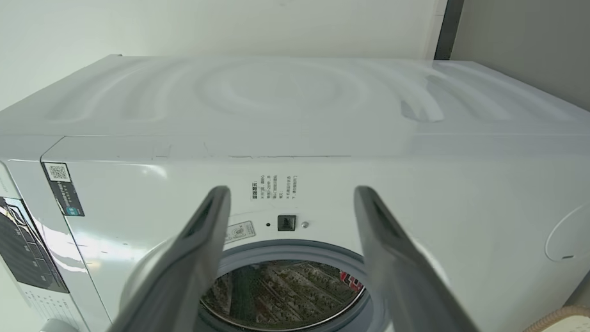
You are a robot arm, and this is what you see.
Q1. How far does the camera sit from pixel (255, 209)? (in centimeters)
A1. 34.2 cm

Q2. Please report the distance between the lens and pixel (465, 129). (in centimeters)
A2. 39.7 cm

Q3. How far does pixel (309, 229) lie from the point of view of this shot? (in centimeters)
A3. 38.9 cm

